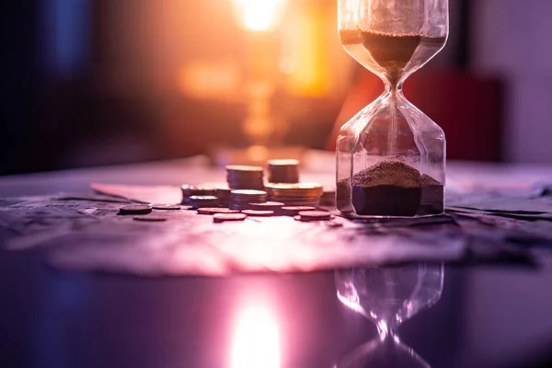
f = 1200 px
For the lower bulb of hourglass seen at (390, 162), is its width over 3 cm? yes
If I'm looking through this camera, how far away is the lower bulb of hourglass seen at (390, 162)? 69.0 cm
